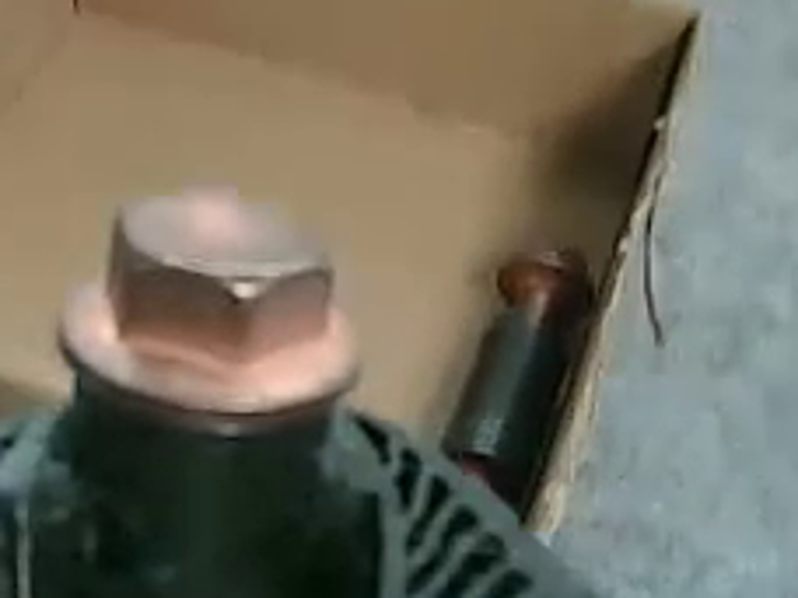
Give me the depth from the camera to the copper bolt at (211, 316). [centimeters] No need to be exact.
The depth is 10 cm.
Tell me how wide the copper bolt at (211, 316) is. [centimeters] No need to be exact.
2 cm
